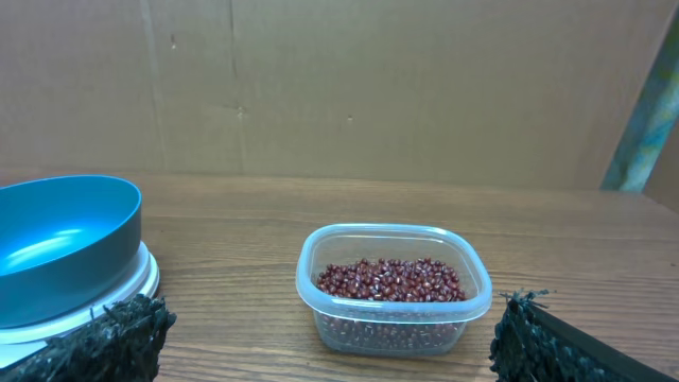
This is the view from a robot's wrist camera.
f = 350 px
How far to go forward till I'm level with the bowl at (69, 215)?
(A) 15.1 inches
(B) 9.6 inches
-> (B)
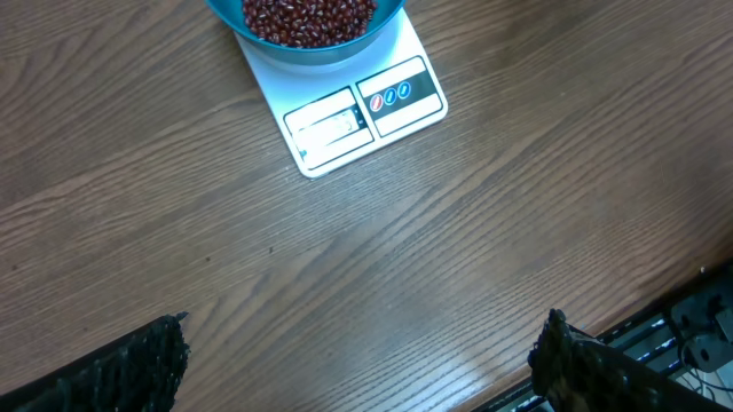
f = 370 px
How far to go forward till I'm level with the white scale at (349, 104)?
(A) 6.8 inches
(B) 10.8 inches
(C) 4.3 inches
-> (B)
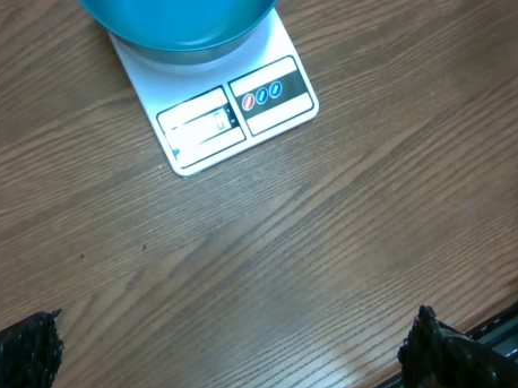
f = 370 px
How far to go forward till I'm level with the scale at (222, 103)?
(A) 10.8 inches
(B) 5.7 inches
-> (A)
